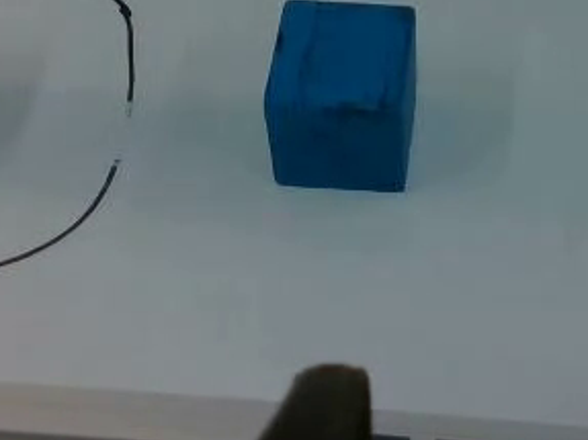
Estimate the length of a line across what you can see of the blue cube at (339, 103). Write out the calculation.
Actual size ≈ 6.8 cm
Edge pixels: (335, 189), (345, 3)
Size in pixels = sqrt((345 - 335)^2 + (189 - 3)^2) = 186 px
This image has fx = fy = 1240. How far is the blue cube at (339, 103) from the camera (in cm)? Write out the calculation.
Depth = focal length * actual size / size in pixels = 1240 * 6.8 / 186 = 45.3 cm
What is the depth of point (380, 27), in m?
0.438
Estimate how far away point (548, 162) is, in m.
0.461
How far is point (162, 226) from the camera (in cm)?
45.1
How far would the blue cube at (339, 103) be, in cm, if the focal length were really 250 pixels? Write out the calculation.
Depth = focal length * actual size / size in pixels = 250 * 6.8 / 186 = 9.1 cm
